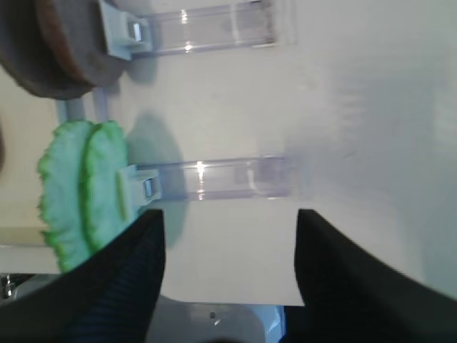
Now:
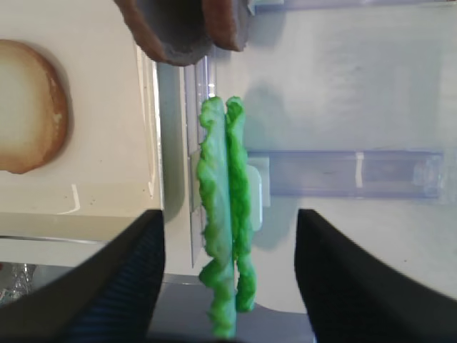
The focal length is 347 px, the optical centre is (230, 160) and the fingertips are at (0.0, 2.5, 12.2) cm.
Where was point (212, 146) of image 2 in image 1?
[57, 148]
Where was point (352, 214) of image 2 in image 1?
[228, 212]
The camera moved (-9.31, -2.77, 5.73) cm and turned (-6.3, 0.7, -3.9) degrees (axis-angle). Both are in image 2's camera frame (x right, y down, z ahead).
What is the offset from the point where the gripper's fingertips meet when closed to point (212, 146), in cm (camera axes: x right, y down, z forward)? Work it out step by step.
Match in image 1: (57, 148)
Lens distortion: small
With the camera's turn undone = (57, 148) rotated by (6.3, -0.7, 3.9) degrees = (52, 97)
Shift in x = 52 - 212 = -160 px
Pixels from centre = 52 - 230 = -178 px
Depth = (focal length · move right - pixels from centre · move ahead) / shift = (347 · (-9.31) - (-178) · 5.73) / (-160) = (-3230.57 - (-1019.94)) / (-160) = -2210.63 / (-160) = 13.8 cm
Right of the camera = (x - centre x) · depth / focal length = (212 - 230) · 13.8 / 347 = -0.7 cm
Down from the camera = (y - centre y) · depth / focal length = (146 - 160) · 13.8 / 347 = -0.6 cm
Offset = (right, down, depth) - fingertips = (-0.7, -0.6, 13.8) - (0.0, 2.5, 12.2) = (-0.7, -3.1, 1.6) cm
Between the fingers? no
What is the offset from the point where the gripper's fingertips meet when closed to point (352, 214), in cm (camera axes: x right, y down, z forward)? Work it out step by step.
Match in image 1: (228, 212)
Lens distortion: small
With the camera's turn undone = (228, 212) rotated by (6.3, -0.7, 3.9) degrees = (222, 173)
Shift in x = 222 - 352 = -130 px
Pixels from centre = 222 - 230 = -8 px
Depth = (focal length · move right - pixels from centre · move ahead) / shift = (347 · (-9.31) - (-8) · 5.73) / (-130) = (-3230.57 - (-45.84)) / (-130) = -3184.73 / (-130) = 24.5 cm
Right of the camera ≈ 8.5 cm
Down from the camera ≈ 3.7 cm
Offset = (right, down, depth) - fingertips = (8.5, 3.7, 24.5) - (0.0, 2.5, 12.2) = (8.5, 1.2, 12.3) cm
Between the fingers? no
